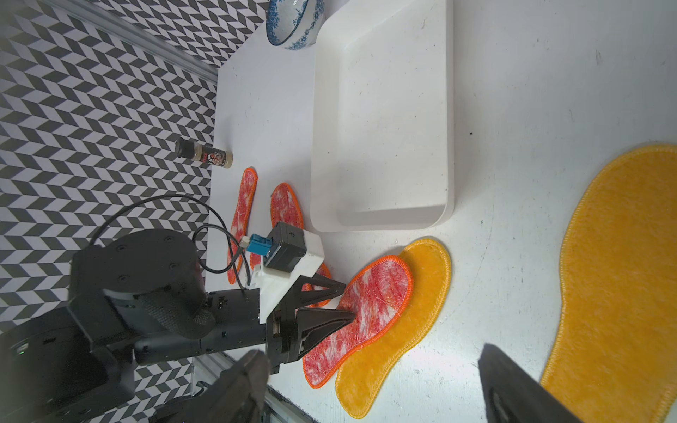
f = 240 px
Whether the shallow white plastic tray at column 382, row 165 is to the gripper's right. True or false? true
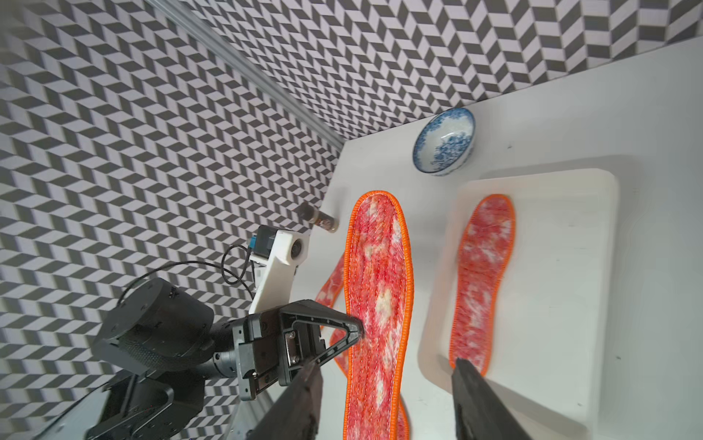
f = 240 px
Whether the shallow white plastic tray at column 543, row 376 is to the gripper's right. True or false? true
